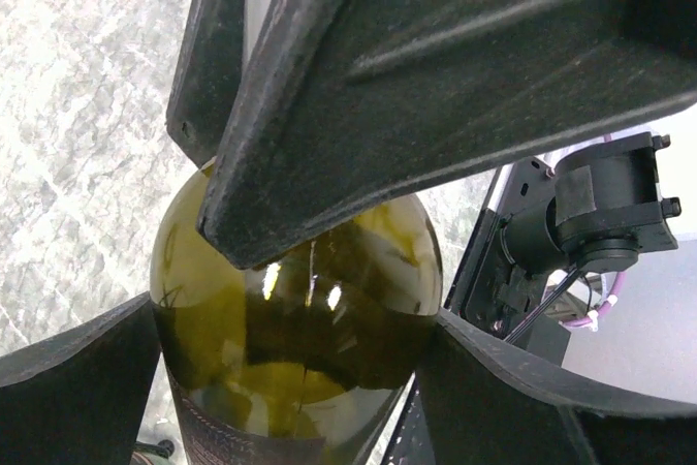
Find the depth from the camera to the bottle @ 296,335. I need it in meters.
0.091 m
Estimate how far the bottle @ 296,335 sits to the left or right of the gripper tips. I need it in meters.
right 0.005 m
